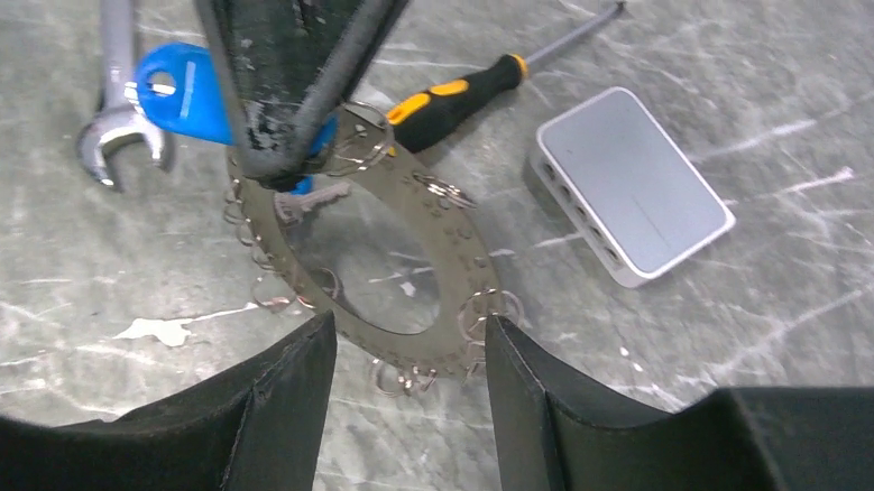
Q1. Is my end effector aligned on the screwdriver inside 5 cm? True or false?
A1. True.

Q2. fingertips to the screwdriver, forward component along the tool axis only in centimeters? Digits only.
A2. 15.5

